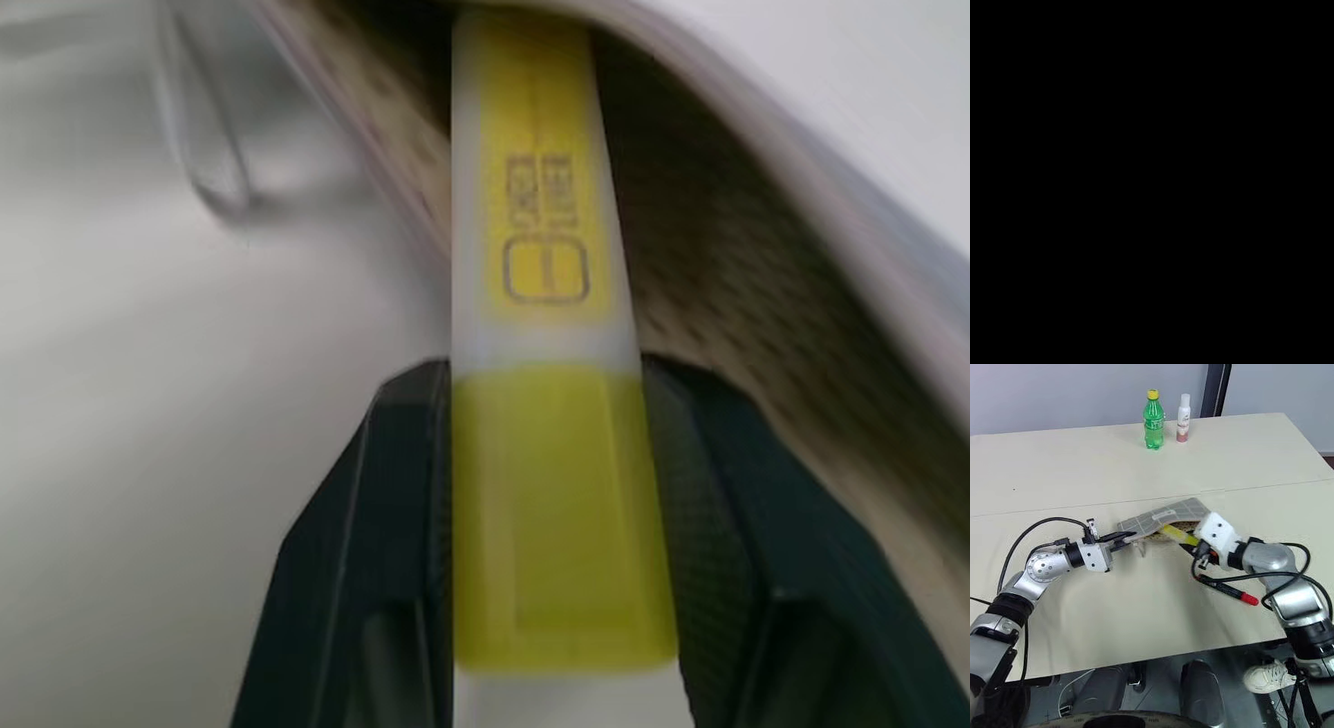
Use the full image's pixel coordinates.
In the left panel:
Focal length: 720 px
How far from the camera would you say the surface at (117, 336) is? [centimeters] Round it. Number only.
15
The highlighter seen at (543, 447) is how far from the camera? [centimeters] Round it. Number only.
8
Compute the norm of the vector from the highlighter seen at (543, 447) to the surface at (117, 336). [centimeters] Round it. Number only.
11
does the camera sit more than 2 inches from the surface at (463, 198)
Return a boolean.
true
